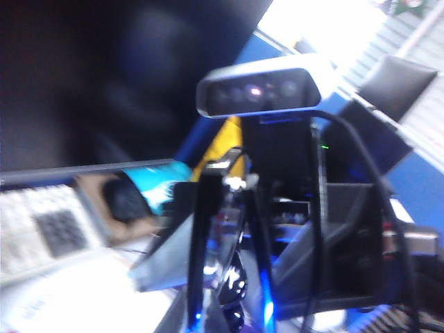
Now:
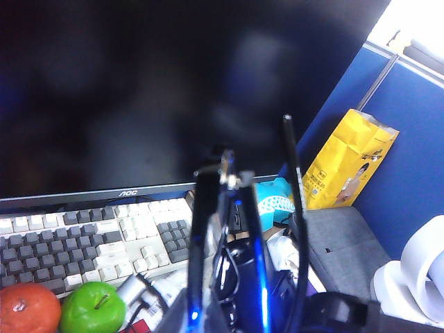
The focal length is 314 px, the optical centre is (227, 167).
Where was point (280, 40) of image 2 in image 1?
[179, 17]
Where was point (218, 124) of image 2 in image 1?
[108, 103]
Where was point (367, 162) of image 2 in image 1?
hidden
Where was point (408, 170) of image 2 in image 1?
hidden
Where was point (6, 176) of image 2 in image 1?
out of view
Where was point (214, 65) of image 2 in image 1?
[103, 35]
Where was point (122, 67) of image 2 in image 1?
out of view
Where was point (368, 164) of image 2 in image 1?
hidden
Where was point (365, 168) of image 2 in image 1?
hidden
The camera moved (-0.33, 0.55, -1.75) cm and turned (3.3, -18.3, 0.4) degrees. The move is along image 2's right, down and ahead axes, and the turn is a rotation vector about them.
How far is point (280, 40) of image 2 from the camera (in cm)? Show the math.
Match in image 1: (179, 17)
Lens distortion: small
With the camera's turn undone = (179, 17) rotated by (-3.3, 18.3, -0.4) degrees = (279, 38)
Parallax in y = 38 - 40 = -2 px, too small to triangulate
Estimated depth ≈ 37.1 cm
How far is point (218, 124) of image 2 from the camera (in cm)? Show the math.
Match in image 1: (108, 103)
Lens distortion: small
With the camera's turn undone = (108, 103) rotated by (-3.3, 18.3, -0.4) degrees = (214, 126)
Parallax in x = 214 - 218 = -4 px, too small to triangulate
Estimated depth ≈ 41.6 cm
